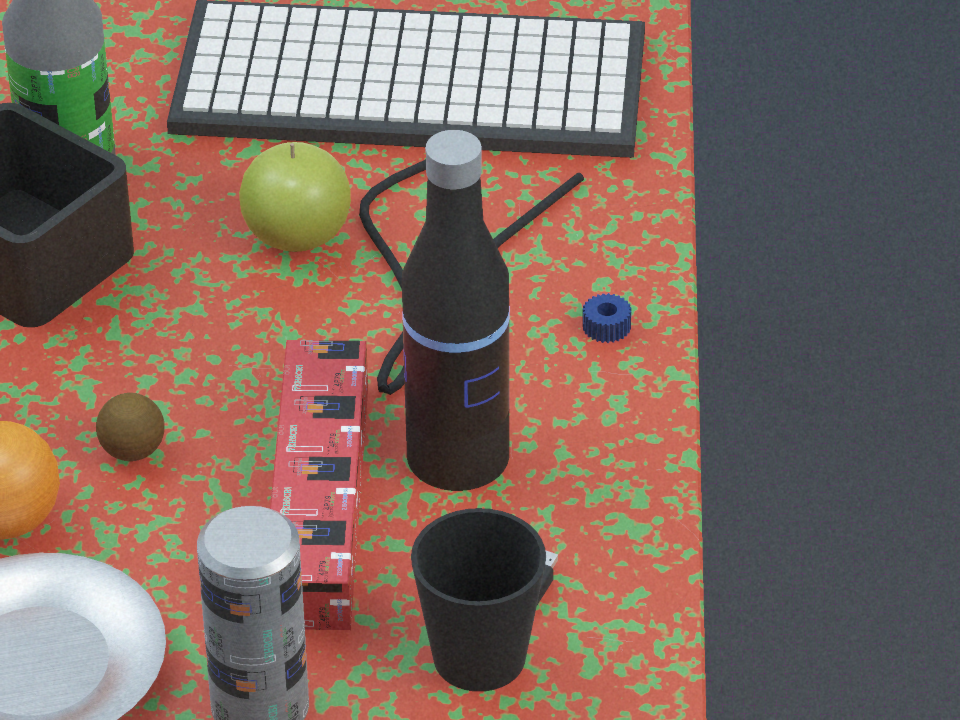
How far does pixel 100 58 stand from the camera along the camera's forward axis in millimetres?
2175

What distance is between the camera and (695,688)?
6.267 ft

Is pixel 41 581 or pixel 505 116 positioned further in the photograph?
pixel 505 116

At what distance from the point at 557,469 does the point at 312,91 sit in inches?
14.44

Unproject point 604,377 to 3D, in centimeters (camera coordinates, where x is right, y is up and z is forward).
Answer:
(7.4, -1.0, 209.3)

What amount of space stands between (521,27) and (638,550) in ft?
1.542

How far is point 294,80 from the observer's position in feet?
7.475

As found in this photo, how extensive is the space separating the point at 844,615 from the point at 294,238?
96.1cm

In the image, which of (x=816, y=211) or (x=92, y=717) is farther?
(x=816, y=211)

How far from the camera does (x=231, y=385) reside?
6.858 feet

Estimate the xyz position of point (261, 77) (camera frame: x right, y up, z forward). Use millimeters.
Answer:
(-142, 184, 2281)

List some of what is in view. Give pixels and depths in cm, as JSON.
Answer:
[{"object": "box", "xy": [323, 469], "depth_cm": 198.2}, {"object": "bin", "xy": [56, 216], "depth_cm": 210.1}]

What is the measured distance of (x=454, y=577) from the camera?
1.919m

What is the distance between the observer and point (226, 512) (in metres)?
1.823

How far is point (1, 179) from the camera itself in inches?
86.90

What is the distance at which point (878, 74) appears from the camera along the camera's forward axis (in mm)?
3503

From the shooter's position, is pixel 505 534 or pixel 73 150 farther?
pixel 73 150

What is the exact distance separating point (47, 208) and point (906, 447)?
112.6 centimetres
